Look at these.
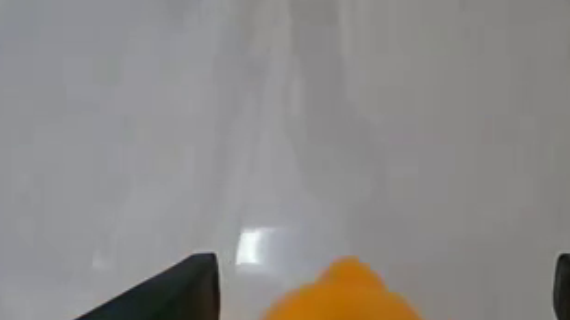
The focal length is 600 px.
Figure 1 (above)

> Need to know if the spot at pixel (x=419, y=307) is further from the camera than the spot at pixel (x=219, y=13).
no
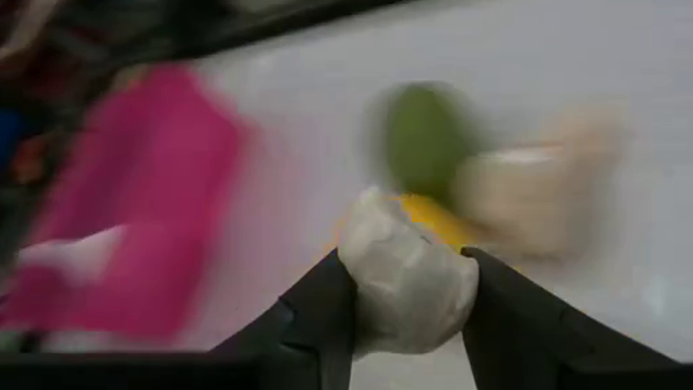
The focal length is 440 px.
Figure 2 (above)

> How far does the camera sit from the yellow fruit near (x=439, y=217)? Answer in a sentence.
The camera is 17.0 centimetres from the yellow fruit near (x=439, y=217).
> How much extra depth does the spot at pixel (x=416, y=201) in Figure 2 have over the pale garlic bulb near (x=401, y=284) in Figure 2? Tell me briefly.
By about 9.7 centimetres.
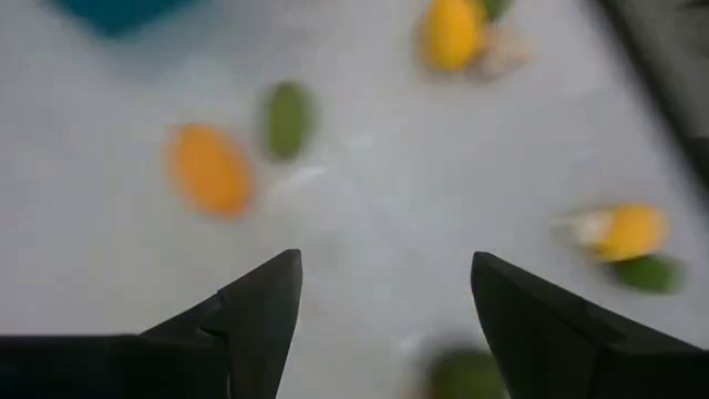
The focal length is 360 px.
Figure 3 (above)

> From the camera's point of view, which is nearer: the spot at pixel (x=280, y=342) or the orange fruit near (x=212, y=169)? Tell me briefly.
the spot at pixel (x=280, y=342)
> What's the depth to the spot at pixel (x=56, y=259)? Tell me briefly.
Somewhere near 26.8 centimetres.
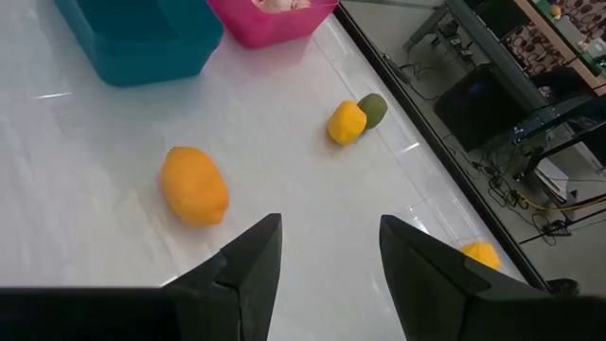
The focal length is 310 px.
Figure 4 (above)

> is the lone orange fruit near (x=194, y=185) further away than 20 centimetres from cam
yes
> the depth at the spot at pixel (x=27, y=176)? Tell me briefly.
23.8 centimetres or so.
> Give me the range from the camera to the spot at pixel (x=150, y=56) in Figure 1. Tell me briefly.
Maybe 25.6 centimetres.
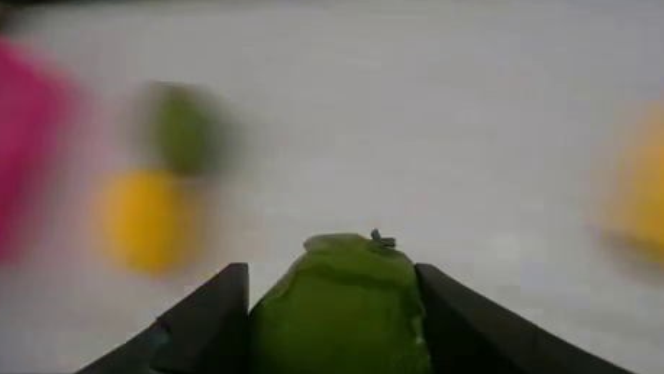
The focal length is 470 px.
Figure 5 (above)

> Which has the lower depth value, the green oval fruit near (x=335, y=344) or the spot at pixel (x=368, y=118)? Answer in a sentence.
That's the green oval fruit near (x=335, y=344).
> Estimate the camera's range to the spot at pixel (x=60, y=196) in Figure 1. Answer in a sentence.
I'd say 21.0 centimetres.
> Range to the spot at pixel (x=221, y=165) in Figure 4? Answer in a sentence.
It's 32.7 centimetres away.
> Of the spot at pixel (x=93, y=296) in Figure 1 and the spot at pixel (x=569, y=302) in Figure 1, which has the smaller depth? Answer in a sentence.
That's the spot at pixel (x=569, y=302) in Figure 1.
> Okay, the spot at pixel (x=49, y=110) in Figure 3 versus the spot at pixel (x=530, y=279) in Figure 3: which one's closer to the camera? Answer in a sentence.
The spot at pixel (x=530, y=279) in Figure 3 is nearer.
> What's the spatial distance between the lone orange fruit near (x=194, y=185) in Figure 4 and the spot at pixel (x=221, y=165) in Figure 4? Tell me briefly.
Roughly 7.7 centimetres in a straight line.
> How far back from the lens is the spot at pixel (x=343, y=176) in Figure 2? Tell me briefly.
Somewhere near 26.9 centimetres.
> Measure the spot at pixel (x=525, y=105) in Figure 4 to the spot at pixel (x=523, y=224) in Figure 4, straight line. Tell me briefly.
Somewhere around 87.5 centimetres.
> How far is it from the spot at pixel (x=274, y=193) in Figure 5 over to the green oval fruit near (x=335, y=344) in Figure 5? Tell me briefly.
Just about 18.7 centimetres.
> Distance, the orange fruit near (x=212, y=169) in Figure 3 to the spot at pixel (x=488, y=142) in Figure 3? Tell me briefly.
25.0 centimetres or so.
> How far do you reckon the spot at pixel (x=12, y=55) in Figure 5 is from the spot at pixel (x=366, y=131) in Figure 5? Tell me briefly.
Around 29.8 centimetres.
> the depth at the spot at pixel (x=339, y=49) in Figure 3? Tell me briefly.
Depth: 32.2 centimetres.
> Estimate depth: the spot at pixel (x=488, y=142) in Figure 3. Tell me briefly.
Depth: 34.6 centimetres.
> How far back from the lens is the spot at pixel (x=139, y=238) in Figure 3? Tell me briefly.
Approximately 28.1 centimetres.
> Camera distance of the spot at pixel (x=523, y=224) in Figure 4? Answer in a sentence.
I'd estimate 227.0 centimetres.
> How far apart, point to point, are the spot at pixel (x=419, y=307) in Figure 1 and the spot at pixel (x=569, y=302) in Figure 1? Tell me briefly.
Roughly 8.2 centimetres.
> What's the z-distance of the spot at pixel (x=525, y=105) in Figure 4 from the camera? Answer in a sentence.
I'd estimate 204.4 centimetres.
